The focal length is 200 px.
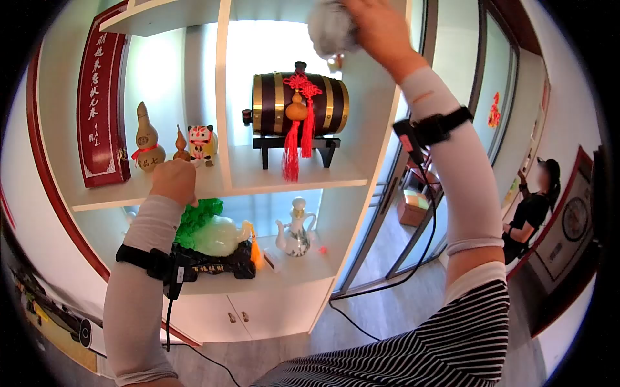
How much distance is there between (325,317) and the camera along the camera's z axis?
132.8cm

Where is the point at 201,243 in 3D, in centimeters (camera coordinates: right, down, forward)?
(-29.8, 14.0, 51.7)

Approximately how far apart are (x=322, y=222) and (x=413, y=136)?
22.99 inches

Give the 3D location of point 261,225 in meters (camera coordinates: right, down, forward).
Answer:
(-0.168, 0.122, 0.788)

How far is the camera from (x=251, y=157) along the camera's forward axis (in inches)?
21.64

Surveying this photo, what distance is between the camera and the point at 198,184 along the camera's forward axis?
14.99 inches

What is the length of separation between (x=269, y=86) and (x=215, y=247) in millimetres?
464

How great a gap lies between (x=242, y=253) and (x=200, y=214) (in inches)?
7.70

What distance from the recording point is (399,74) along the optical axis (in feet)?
0.660

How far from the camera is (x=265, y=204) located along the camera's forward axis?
29.03 inches

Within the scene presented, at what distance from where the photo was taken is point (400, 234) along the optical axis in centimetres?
211.5

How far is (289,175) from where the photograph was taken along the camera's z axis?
406mm

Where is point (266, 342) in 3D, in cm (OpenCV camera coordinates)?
(-26.1, 103.3, 110.2)

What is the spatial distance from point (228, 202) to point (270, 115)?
1.538 ft

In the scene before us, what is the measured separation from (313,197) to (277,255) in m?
0.252

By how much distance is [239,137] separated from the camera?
1.724ft

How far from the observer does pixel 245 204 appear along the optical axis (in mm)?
722
